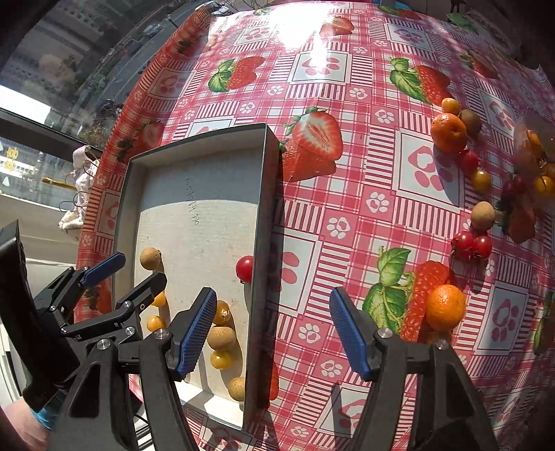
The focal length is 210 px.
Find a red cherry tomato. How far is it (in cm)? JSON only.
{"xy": [243, 268], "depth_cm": 17.2}
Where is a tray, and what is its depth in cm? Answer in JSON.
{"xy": [197, 198], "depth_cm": 21.8}
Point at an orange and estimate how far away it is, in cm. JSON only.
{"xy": [446, 306], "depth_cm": 11.0}
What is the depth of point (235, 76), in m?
0.238
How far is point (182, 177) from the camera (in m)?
0.230
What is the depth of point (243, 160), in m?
0.204
